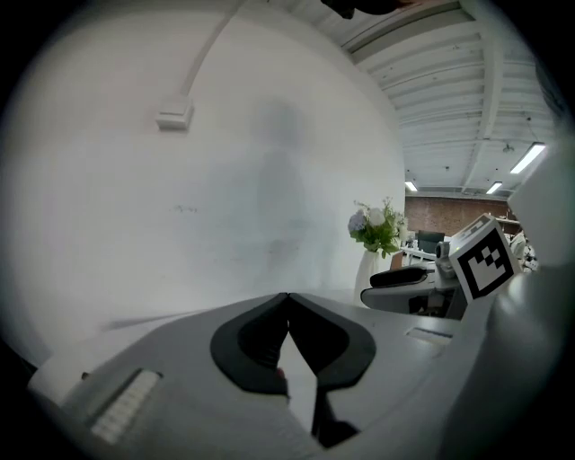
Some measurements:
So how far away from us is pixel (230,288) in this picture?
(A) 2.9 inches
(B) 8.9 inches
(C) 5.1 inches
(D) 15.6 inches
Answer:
(D)
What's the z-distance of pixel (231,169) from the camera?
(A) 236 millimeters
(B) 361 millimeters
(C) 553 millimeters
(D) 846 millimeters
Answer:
(B)
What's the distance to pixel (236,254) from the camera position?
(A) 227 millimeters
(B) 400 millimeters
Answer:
(B)
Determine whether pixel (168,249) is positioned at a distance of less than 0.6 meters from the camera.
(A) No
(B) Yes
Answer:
(B)
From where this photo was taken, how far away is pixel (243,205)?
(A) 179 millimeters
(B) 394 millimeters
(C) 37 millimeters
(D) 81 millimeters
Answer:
(B)
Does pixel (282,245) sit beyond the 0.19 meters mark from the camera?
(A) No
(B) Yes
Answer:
(B)
